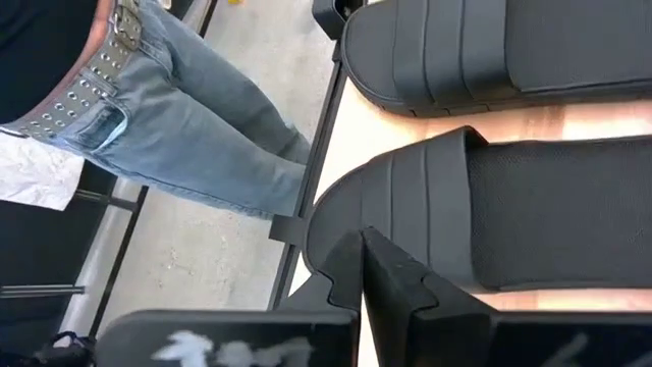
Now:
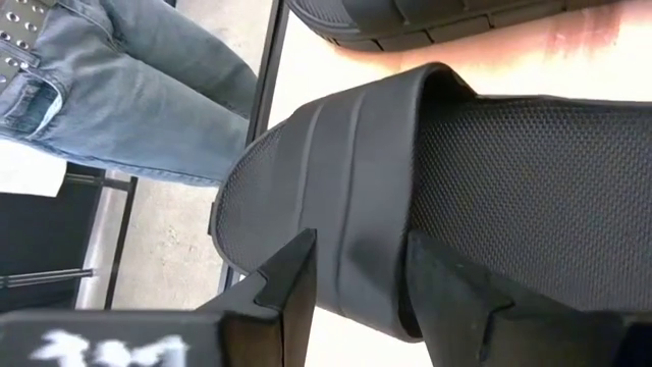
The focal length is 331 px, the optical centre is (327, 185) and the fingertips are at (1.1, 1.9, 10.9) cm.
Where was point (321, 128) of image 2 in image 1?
[397, 171]
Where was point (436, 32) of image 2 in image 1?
[454, 109]
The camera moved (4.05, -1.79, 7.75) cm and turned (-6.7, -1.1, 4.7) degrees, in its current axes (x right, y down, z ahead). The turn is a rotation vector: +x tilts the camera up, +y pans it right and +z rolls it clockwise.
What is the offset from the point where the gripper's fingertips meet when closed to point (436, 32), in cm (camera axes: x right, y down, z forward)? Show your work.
Same point in image 1: (454, 109)
Lens distortion: small, but there's too little parallax to triangulate reliably
Depth ≈ 16.4 cm
Right of the camera = (x - centre x) * depth / focal length = (436 - 327) * 16.4 / 331 = 5.4 cm
Down from the camera = (y - centre y) * depth / focal length = (32 - 185) * 16.4 / 331 = -7.6 cm
Offset = (right, down, depth) - fingertips = (5.4, -7.6, 16.4) - (1.1, 1.9, 10.9) = (4.3, -9.5, 5.5) cm
Between the fingers? no
